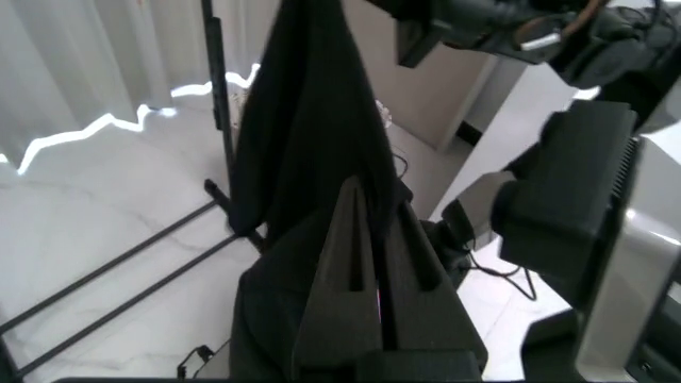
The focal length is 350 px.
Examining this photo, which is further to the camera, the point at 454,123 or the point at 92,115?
the point at 454,123

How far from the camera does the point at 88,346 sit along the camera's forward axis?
93.9 cm

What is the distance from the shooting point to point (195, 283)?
1107 mm

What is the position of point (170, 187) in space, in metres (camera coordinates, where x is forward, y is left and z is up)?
(1.320, 0.647, 0.022)

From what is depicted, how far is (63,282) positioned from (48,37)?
79.3 cm

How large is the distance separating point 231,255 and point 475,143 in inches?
52.66

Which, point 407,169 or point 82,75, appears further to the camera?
point 407,169

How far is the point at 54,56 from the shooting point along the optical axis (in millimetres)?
1162

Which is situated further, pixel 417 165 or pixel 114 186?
pixel 417 165

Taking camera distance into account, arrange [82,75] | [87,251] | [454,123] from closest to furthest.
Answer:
[87,251] → [82,75] → [454,123]

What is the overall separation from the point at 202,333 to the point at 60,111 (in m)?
1.003

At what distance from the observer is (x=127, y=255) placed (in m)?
1.112

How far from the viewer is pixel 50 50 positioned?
1139 millimetres

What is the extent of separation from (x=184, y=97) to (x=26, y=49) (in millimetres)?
605

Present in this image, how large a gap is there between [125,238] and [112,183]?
0.258 meters

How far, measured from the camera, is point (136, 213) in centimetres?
122.3

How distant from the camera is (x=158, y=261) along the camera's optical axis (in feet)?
3.697

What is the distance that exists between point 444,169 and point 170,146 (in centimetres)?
124.6

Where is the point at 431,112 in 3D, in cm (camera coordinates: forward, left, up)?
(167.4, -44.7, 39.4)

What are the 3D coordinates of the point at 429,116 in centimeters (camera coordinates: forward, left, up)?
(169.3, -44.2, 37.7)

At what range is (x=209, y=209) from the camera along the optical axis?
1282 mm

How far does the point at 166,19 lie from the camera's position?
1.343m

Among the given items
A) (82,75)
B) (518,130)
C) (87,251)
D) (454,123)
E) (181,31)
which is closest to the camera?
(518,130)
